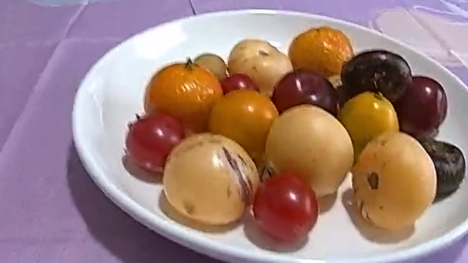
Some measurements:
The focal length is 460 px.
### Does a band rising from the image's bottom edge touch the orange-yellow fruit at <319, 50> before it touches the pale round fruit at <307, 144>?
no

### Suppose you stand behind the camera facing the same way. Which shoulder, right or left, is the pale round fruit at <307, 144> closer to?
right

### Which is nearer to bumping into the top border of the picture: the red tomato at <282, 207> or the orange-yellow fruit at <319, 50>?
the orange-yellow fruit

